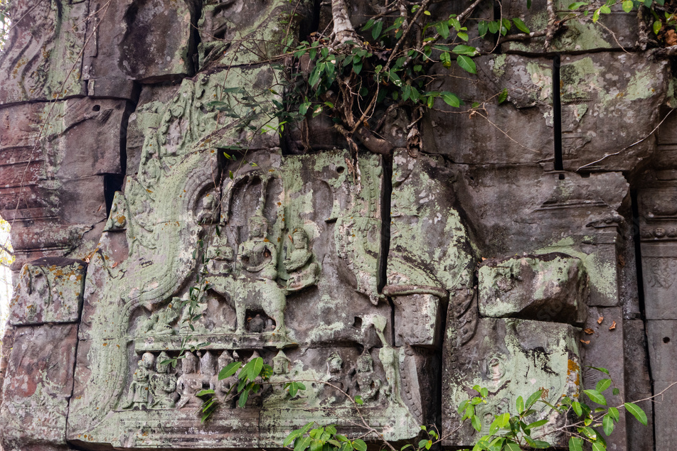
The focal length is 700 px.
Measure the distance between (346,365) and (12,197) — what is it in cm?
272

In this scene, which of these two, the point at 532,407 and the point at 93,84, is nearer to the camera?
the point at 532,407

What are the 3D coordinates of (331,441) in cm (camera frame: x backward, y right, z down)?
(-332, -3, 102)

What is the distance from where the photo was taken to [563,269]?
3599mm

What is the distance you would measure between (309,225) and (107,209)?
1.50 m

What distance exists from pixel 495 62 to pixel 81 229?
2884 mm

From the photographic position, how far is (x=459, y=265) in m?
3.80

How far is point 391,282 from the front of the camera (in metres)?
3.82

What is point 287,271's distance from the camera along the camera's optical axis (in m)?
4.06

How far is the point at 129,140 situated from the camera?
15.4 ft

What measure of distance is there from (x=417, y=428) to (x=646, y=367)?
1.34 m

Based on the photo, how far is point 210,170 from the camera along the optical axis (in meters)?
4.29

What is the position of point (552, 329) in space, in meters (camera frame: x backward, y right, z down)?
(-3.58, 1.09, 0.53)

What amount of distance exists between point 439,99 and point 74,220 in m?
2.56

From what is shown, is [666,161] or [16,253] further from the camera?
[16,253]

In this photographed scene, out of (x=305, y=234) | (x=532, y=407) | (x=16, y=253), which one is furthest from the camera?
(x=16, y=253)

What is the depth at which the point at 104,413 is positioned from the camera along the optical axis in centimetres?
410

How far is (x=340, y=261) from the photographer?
3939 millimetres

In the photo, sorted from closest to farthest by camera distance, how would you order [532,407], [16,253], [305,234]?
1. [532,407]
2. [305,234]
3. [16,253]

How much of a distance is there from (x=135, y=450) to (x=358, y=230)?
179cm

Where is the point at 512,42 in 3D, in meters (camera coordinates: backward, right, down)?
(-4.09, 1.01, -1.07)

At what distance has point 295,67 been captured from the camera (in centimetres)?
434
